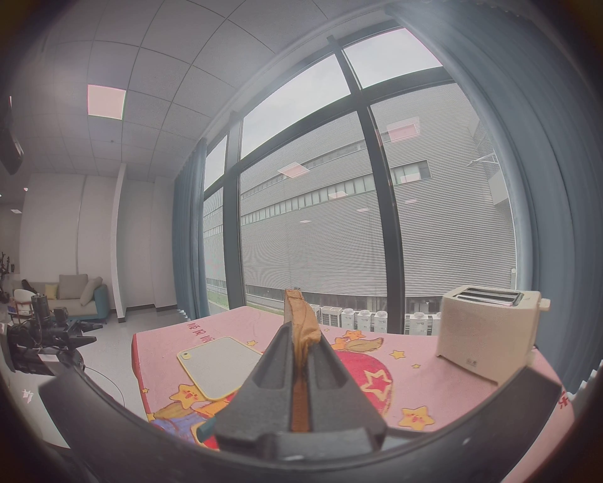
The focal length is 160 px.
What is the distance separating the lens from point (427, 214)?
64.5cm

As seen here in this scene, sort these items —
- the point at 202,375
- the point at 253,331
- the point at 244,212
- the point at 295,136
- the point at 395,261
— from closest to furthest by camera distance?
the point at 202,375
the point at 253,331
the point at 395,261
the point at 295,136
the point at 244,212

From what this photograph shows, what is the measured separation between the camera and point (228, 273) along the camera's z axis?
1.526 metres

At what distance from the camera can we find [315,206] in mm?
1092

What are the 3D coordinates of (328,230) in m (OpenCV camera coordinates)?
(0.180, -0.065, 1.028)

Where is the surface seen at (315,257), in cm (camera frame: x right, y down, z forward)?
(10.0, 10.8, 108.9)

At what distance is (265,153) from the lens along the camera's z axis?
1379 mm

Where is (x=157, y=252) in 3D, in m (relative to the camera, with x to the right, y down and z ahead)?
(-2.746, 0.225, 2.510)

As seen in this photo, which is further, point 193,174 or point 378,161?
point 193,174

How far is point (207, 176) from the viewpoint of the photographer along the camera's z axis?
7.043ft

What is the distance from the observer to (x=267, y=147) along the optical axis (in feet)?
4.422

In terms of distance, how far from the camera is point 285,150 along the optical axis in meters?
1.276

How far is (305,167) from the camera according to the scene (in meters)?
1.148

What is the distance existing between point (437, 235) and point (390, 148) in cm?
51.5

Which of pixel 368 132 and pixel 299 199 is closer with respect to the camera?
pixel 368 132

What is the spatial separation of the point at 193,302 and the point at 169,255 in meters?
1.593

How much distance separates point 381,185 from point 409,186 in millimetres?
155

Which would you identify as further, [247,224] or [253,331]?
[247,224]

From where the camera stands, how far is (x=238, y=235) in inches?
64.94

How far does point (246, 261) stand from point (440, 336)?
158.5 centimetres

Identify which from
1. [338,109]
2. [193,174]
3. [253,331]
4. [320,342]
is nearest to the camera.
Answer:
[320,342]

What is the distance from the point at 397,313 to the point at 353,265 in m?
0.367

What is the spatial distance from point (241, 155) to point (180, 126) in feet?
3.757
